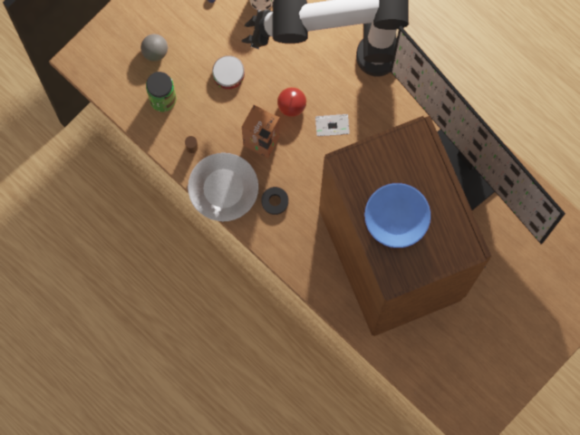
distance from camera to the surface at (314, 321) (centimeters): 551
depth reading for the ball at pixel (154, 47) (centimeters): 468
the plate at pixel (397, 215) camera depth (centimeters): 406
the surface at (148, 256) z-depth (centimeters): 555
